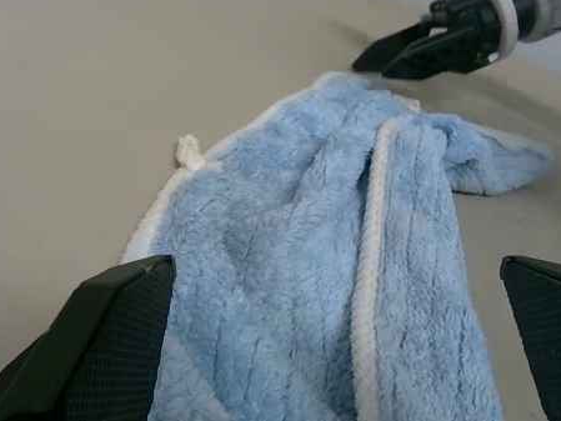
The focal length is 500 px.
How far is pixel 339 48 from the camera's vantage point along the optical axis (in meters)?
0.40

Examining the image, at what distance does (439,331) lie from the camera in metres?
0.17

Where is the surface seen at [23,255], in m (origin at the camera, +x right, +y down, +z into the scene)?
(-0.083, 0.015, 0.159)

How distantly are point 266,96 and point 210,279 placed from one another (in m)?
0.17

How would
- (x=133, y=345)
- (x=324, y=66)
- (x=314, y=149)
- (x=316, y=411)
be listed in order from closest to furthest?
1. (x=133, y=345)
2. (x=316, y=411)
3. (x=314, y=149)
4. (x=324, y=66)

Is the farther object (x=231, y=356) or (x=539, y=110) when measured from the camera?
(x=539, y=110)

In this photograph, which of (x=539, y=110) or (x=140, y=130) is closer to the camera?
(x=140, y=130)

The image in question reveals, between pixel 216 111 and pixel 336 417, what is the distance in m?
0.18

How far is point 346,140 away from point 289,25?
0.19m

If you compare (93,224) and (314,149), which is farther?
(314,149)

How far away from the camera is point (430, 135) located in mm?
257

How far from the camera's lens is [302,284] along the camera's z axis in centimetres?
17.2

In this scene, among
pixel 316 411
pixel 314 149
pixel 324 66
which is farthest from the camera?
pixel 324 66

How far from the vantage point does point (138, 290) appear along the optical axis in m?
0.08

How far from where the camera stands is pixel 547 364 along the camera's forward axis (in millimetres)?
84

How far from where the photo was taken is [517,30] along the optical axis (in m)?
0.35

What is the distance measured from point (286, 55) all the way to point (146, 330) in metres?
0.29

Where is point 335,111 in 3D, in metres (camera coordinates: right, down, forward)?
(0.032, -0.057, 0.288)

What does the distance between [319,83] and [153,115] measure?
12.3 cm

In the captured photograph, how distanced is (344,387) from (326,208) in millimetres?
79

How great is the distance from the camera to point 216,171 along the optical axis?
206mm

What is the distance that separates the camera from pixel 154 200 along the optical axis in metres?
0.20

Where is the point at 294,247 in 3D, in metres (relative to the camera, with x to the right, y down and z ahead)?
(0.005, 0.014, 0.182)
